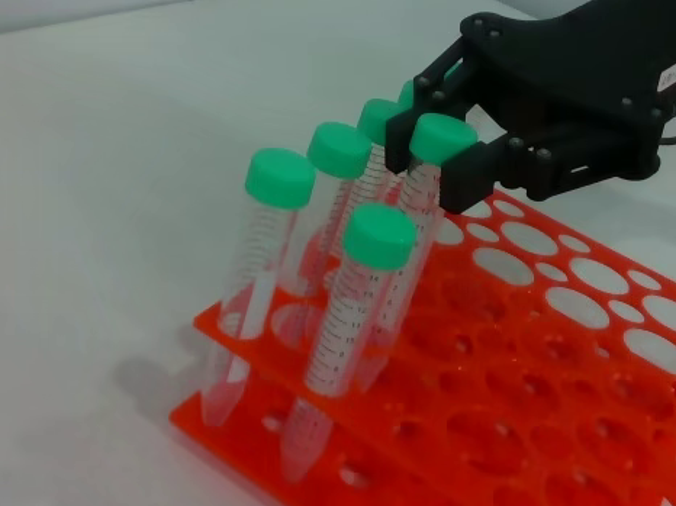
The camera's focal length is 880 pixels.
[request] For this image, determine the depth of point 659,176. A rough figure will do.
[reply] Roughly 68 cm from the viewpoint.
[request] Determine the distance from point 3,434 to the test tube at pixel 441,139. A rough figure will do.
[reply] That's roughly 18 cm.
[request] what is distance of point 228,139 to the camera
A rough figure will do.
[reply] About 53 cm.
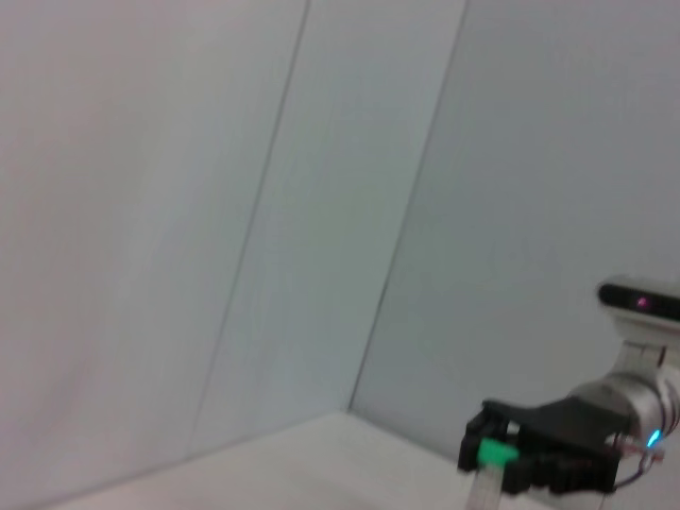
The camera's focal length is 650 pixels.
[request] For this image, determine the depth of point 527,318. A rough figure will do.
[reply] Roughly 95 cm from the viewpoint.
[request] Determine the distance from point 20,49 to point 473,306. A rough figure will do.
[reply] That's roughly 73 cm.
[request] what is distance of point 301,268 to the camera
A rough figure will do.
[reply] About 81 cm.
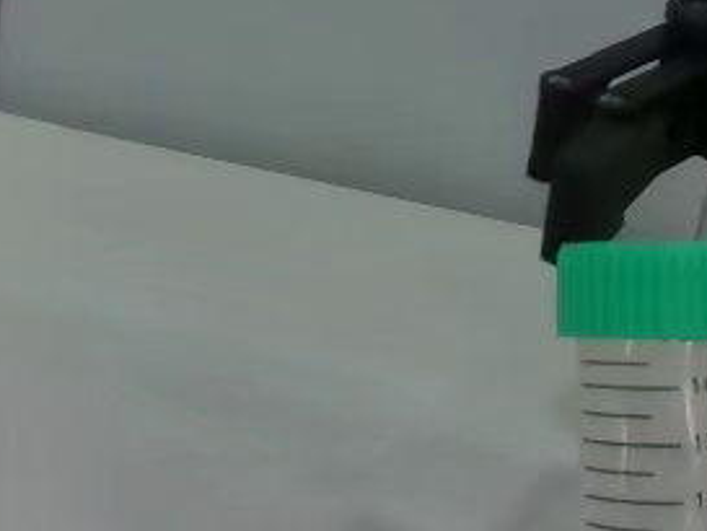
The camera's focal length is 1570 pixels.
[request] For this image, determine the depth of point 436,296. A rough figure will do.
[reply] Roughly 73 cm from the viewpoint.
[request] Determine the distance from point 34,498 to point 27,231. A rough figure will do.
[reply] That's roughly 22 cm.
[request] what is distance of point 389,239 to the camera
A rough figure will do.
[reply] About 78 cm.
